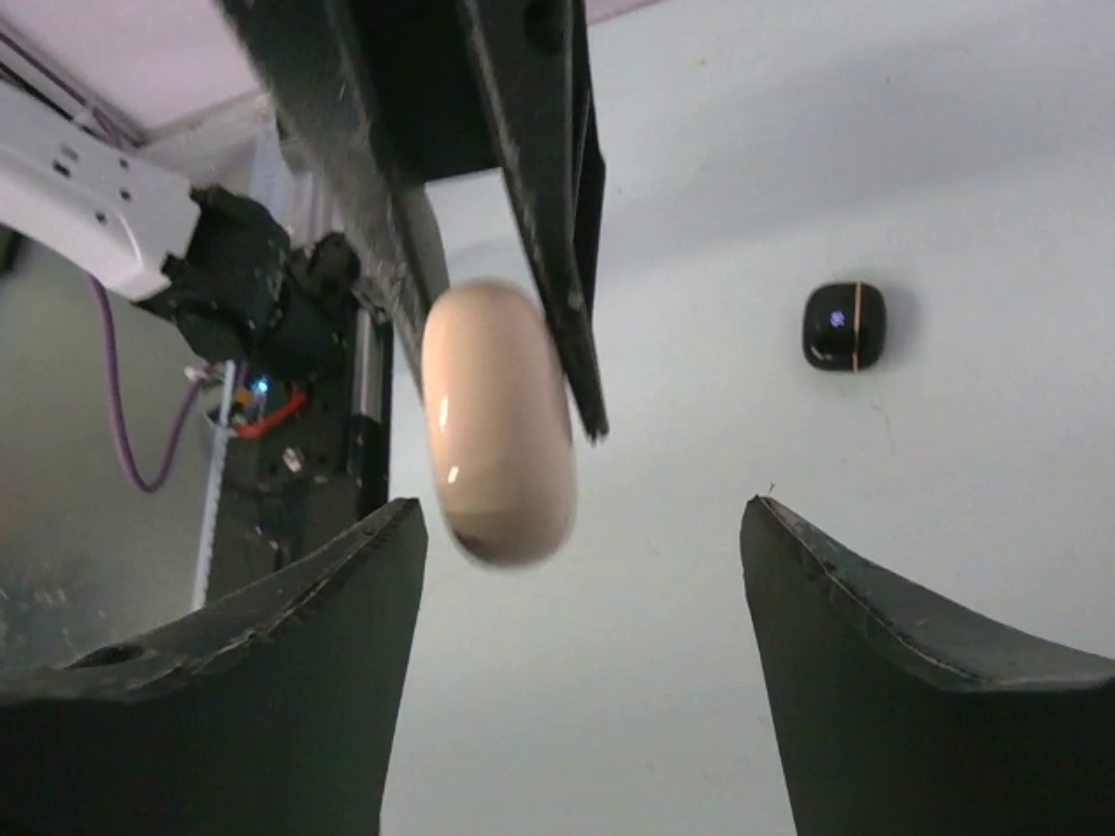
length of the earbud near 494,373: 5cm
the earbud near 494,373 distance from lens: 13cm
